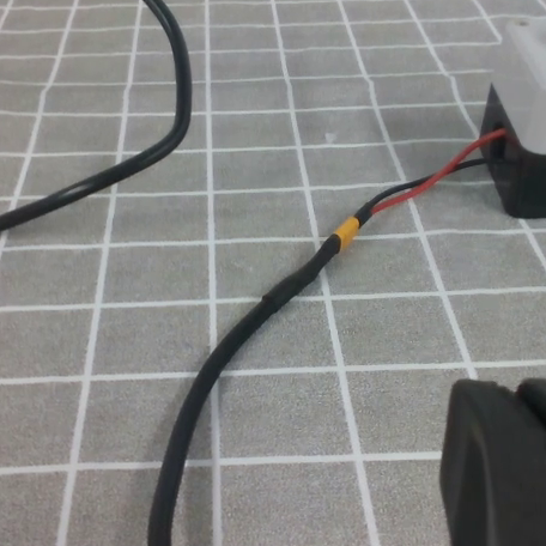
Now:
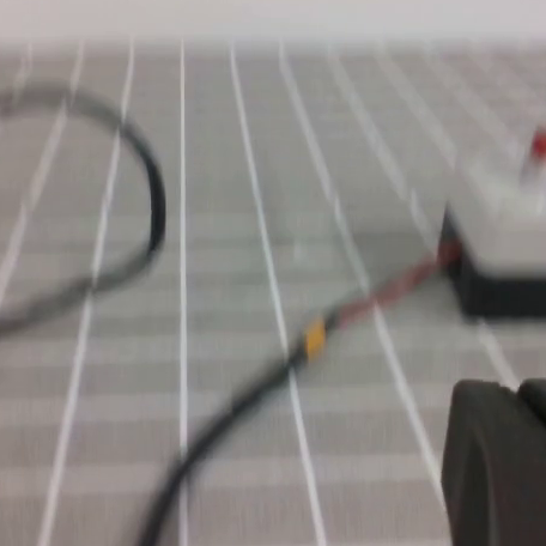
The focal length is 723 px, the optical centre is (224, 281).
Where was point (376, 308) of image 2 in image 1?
[412, 202]
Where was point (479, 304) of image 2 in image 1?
[522, 198]
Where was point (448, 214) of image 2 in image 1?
[493, 102]
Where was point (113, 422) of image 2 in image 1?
[141, 314]
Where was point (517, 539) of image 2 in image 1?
on the gripper
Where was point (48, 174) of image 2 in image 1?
[67, 59]
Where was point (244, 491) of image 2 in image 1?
[275, 383]
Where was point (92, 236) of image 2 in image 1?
[115, 125]
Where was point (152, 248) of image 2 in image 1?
[177, 132]
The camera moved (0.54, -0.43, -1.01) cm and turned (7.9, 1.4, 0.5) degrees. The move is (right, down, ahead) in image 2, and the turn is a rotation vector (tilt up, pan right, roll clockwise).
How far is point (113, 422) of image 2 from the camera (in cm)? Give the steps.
In image 1: (141, 314)
Lens distortion: small
Corrected for the turn = (141, 314) rotated by (-7.9, -1.4, -0.5) degrees = (122, 416)
Shift in x = 122 − 113 = 9 px, too small to triangulate
Depth ≈ 30.7 cm
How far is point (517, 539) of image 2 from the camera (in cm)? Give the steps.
In image 1: it moves with the camera, so can't triangulate
Depth ≈ 6.9 cm
